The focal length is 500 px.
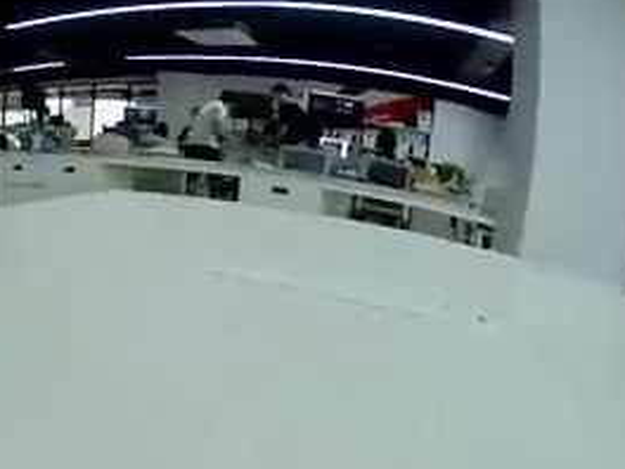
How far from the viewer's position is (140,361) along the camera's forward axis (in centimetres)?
24.2

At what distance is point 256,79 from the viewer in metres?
5.402

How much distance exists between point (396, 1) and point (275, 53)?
5.195 feet

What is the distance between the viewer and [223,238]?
62.5 centimetres

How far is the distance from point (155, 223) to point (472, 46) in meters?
5.070

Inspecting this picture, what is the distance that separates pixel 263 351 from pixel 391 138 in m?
5.313

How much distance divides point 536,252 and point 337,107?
3418mm

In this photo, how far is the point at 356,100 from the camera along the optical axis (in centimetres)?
544.4

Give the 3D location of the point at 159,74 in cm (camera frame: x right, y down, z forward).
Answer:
(-160.1, -189.1, 536.0)

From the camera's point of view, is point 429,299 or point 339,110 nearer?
point 429,299

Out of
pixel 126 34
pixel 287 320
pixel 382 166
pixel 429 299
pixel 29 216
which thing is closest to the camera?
pixel 287 320

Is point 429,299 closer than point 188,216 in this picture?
Yes

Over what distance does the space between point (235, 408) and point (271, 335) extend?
0.330 ft

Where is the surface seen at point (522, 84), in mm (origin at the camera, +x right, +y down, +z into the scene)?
(1234, -902, 2612)

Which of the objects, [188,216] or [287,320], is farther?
[188,216]

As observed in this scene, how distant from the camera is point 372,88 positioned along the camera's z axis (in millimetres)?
5406

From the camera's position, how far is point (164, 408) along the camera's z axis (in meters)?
0.201

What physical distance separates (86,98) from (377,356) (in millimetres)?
5634

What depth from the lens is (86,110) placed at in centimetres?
509.3

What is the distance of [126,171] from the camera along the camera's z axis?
2754mm

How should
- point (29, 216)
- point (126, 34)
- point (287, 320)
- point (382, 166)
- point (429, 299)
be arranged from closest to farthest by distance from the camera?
point (287, 320) → point (429, 299) → point (29, 216) → point (382, 166) → point (126, 34)

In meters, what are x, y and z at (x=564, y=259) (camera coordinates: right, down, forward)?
(1.380, 0.044, 2.472)

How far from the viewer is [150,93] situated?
5.213 m
